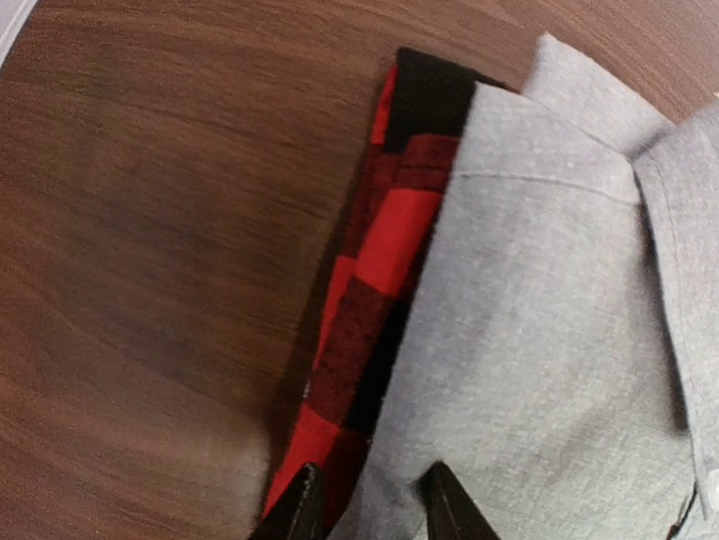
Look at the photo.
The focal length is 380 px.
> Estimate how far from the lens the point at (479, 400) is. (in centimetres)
8.4 cm or so.
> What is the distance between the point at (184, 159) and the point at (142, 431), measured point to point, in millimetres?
Approximately 93 mm.
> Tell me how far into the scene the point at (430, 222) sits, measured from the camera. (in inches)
Close to 3.6 in.
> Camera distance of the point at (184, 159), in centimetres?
Around 11.2 cm.
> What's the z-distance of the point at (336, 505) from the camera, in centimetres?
Its depth is about 9.6 cm.
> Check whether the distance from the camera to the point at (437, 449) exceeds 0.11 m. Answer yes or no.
No
